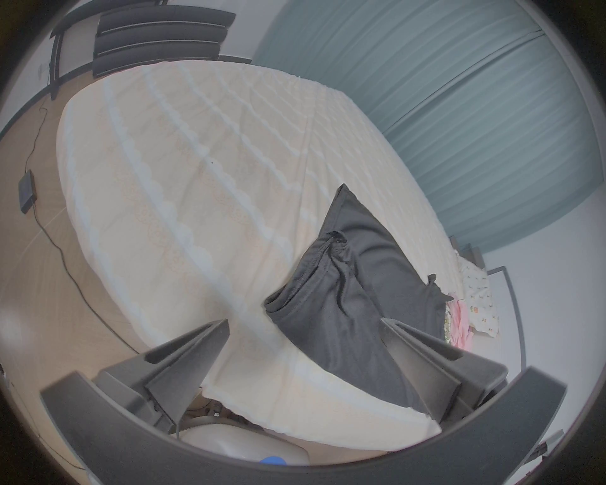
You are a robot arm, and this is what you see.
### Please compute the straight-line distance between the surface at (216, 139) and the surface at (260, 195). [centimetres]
10.6 centimetres

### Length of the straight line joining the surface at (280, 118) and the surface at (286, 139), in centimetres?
7.6 centimetres

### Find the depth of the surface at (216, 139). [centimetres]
18.8 centimetres

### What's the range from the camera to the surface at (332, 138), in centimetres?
39.5 centimetres

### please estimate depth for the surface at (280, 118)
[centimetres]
29.9 centimetres

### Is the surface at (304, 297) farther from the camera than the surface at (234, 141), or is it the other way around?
the surface at (234, 141)

